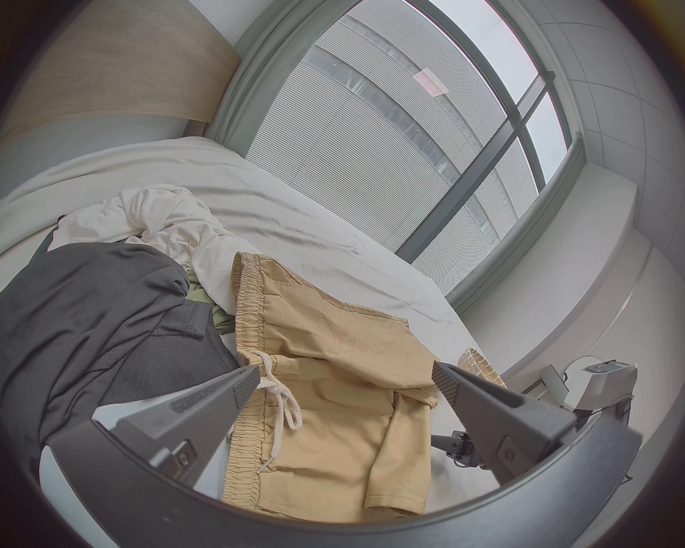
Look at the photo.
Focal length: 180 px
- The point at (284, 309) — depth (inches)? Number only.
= 7.8
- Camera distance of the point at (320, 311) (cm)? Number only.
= 28.2
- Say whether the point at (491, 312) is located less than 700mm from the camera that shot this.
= No
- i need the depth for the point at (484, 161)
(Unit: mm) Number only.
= 1052
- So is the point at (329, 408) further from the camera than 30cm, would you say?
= No
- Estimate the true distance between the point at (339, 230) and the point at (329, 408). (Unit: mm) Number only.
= 755
